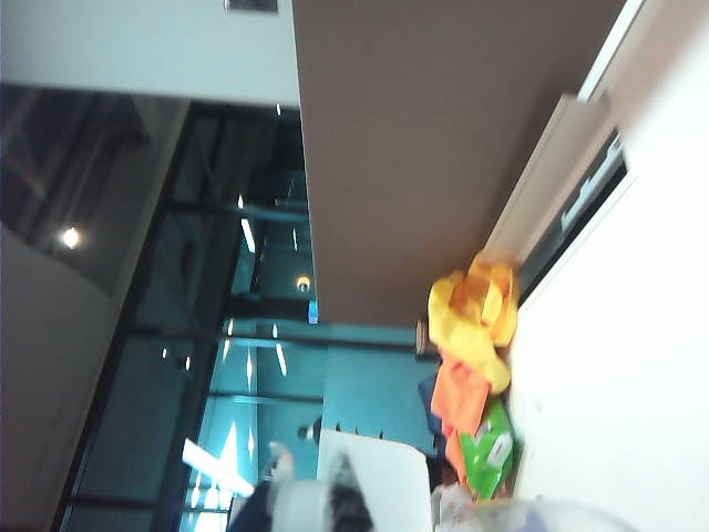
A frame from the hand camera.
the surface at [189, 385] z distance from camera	4.12 metres.
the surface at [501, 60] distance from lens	0.54 metres.
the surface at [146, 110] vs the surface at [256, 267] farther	The surface at [256, 267].
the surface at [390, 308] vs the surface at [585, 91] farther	The surface at [390, 308].
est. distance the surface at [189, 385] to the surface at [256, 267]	1.30 metres.
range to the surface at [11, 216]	2.47 metres.
